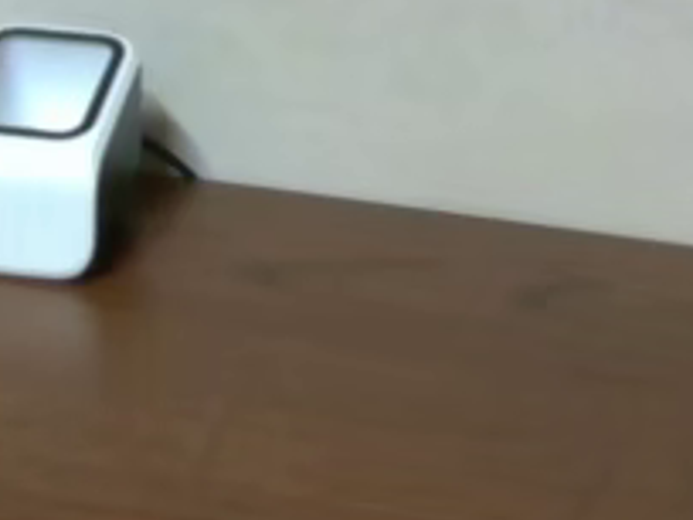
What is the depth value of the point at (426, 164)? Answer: About 60.8 cm.
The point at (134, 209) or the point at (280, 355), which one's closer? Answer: The point at (280, 355).
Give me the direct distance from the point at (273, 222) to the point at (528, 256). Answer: About 13.4 cm.
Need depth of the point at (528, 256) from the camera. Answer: About 57.3 cm.
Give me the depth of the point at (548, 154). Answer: About 59.3 cm.
